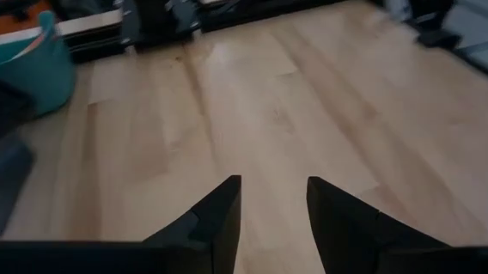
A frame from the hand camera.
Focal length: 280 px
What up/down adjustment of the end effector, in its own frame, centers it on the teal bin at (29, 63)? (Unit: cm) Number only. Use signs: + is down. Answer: -3.5
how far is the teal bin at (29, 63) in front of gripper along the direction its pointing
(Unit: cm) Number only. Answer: 22.1
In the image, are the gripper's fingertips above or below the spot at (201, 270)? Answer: above
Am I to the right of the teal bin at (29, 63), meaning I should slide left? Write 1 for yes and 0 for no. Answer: 1
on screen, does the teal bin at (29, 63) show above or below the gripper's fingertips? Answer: above
